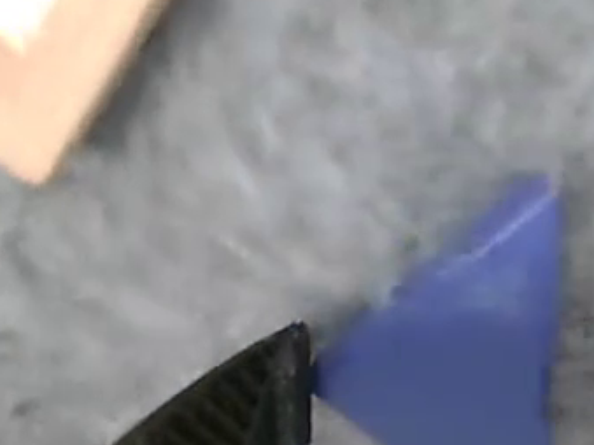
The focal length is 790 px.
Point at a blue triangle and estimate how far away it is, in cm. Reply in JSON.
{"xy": [484, 333], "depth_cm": 10.3}
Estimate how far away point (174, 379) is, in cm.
12.6
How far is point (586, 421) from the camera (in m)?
0.119
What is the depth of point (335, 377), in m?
0.112
